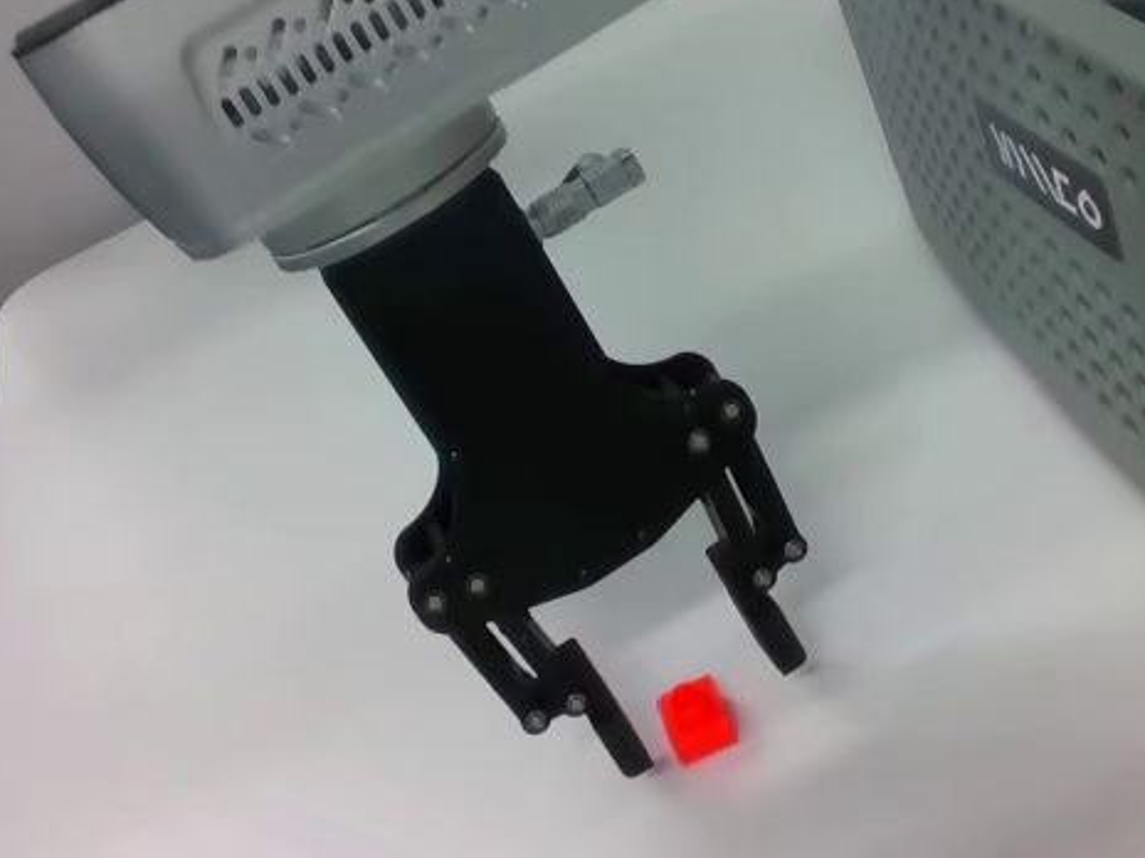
I need the width of the small red block at <699, 718>. Roughly is fine. Tell me briefly.
Around 18 millimetres across.
